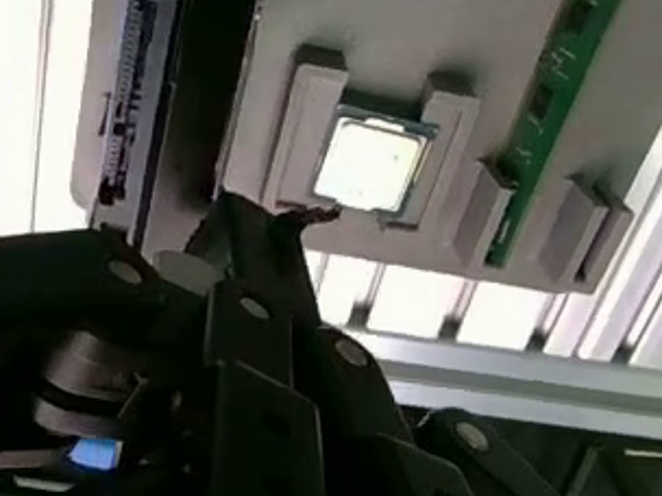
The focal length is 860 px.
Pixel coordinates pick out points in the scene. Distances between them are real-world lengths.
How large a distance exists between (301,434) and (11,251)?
0.135ft

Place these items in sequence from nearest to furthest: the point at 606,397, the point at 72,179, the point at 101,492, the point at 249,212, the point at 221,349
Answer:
the point at 101,492 < the point at 221,349 < the point at 249,212 < the point at 72,179 < the point at 606,397

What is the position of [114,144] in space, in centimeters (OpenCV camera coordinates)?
(-4.0, -1.9, 15.7)

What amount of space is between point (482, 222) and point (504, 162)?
0.99 inches

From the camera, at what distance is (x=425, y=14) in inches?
11.89

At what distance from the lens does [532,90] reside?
317mm

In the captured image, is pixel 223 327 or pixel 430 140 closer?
pixel 223 327

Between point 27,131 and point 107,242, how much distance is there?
215mm

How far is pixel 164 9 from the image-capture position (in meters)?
0.146

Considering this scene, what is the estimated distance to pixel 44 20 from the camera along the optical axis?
0.290 meters

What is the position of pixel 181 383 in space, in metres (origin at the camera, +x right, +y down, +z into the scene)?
(-0.019, 0.017, 0.107)

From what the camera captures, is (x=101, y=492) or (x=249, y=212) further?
(x=249, y=212)

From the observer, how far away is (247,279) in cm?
13.4

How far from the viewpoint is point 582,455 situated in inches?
52.10

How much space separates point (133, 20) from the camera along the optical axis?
14.8 cm

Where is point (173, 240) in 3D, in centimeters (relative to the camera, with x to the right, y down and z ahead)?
(-3.1, -0.2, 16.7)

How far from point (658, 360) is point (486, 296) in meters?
0.087

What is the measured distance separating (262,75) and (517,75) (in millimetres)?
88

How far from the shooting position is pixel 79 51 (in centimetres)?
29.7

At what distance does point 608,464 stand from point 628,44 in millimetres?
1119

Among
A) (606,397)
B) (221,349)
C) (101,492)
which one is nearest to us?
(101,492)

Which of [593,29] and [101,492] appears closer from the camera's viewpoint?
[101,492]

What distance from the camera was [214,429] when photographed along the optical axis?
8.6 centimetres
